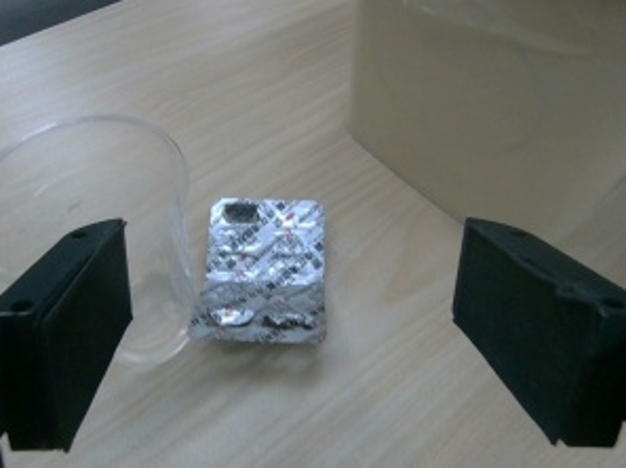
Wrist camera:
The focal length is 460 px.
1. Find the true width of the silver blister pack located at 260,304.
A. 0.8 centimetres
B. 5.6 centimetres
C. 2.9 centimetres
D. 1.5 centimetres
B
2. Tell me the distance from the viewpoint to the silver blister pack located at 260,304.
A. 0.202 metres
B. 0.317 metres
A
